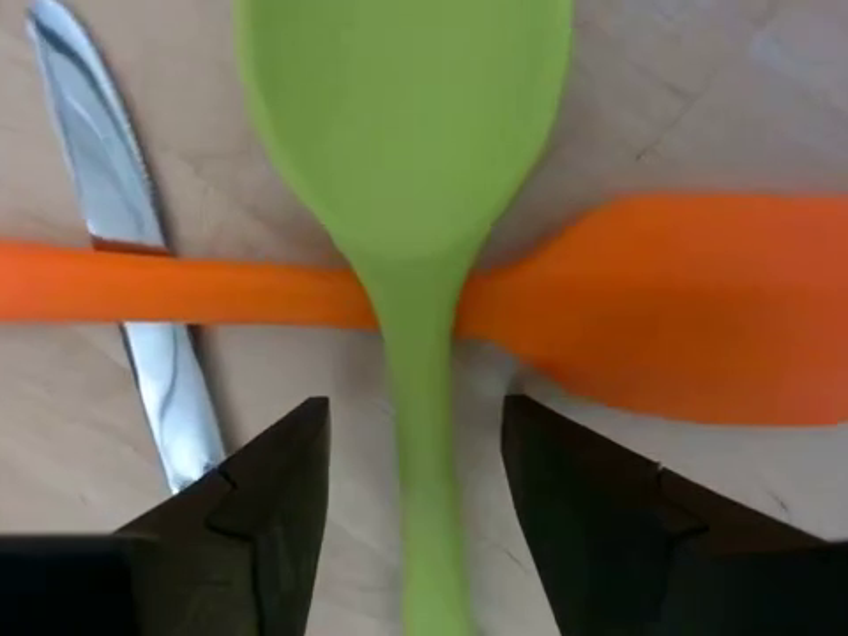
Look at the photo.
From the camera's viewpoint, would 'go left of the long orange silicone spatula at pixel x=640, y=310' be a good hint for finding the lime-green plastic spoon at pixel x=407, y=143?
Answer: yes
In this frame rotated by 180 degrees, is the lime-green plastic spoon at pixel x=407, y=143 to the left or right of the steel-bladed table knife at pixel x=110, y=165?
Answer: left
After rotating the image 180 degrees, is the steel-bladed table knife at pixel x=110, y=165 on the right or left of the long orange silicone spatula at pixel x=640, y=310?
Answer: right
